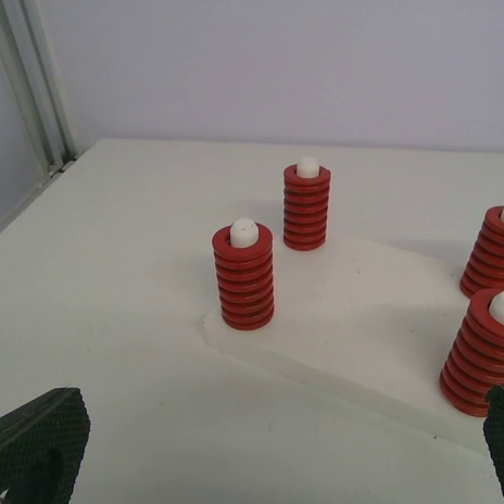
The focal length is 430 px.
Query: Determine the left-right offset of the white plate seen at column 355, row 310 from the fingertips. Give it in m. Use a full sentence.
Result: The left/right gap between the gripper fingers and the white plate seen at column 355, row 310 measures 0.044m right.
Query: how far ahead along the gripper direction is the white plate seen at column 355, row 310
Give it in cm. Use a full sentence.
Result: The white plate seen at column 355, row 310 lies ahead of the gripper tips, along the gripper axis, by 13.9cm.
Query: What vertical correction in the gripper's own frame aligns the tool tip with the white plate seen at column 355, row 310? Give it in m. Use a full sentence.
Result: The gripper's vertical error to the white plate seen at column 355, row 310, expressed in its own frame, is 0.057m down.
